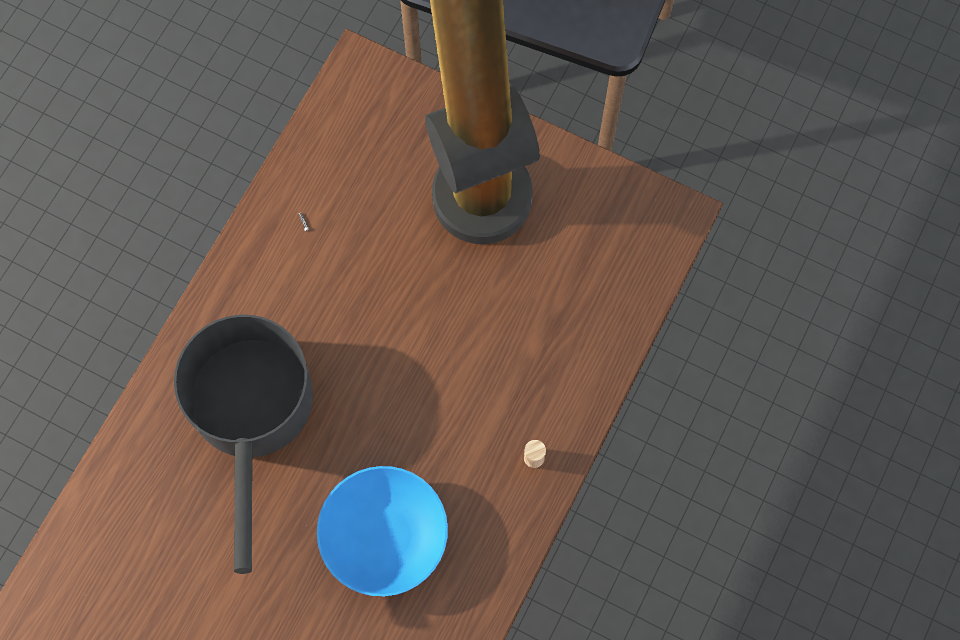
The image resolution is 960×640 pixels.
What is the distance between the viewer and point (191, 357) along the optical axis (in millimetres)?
1930

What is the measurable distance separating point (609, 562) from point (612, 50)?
0.899 m

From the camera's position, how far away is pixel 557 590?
8.583ft

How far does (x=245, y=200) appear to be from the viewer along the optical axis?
2.064 meters

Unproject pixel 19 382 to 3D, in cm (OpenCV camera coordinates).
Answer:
(-85.5, 11.6, 273.9)

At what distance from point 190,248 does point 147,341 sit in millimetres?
199

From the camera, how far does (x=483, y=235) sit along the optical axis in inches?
79.21

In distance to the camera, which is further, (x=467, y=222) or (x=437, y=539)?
(x=467, y=222)

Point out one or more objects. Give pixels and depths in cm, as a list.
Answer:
- bowl [382, 531]: 191.3 cm

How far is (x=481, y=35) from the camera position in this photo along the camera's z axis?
5.349ft

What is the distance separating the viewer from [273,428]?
195.7 centimetres

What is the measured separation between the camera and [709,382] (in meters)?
2.736

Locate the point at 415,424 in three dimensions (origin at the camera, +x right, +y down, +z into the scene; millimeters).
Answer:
(-86, 139, 1962)

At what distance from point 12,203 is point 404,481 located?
1313 mm

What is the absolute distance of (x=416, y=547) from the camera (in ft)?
6.252

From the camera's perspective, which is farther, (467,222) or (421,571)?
(467,222)

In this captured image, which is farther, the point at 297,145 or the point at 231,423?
the point at 297,145

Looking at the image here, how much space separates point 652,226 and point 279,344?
539 millimetres
